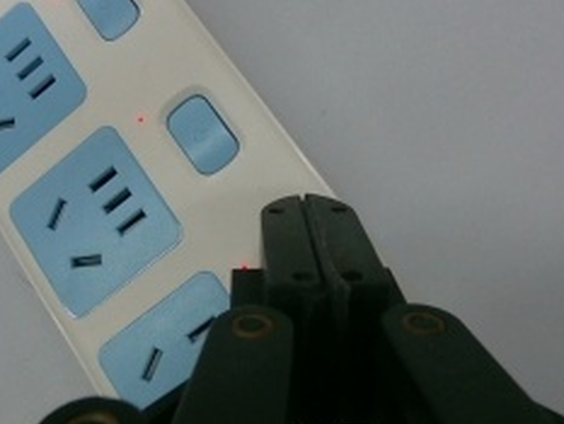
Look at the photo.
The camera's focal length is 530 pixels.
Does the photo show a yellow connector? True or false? false
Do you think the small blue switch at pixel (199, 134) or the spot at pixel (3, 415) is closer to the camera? the small blue switch at pixel (199, 134)
